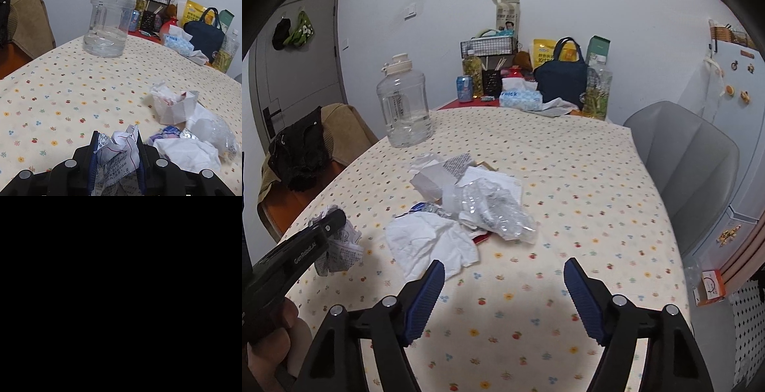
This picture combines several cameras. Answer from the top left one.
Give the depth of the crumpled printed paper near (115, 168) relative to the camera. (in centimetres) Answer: The depth is 8.5 centimetres.
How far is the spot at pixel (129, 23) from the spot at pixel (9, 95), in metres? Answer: approx 0.332 metres
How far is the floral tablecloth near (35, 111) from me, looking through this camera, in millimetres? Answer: About 197 millimetres from the camera.
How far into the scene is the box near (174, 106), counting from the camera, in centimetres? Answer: The depth is 20.2 centimetres.
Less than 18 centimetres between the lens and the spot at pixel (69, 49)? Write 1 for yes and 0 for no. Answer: 0
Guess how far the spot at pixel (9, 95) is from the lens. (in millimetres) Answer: 199 millimetres from the camera.
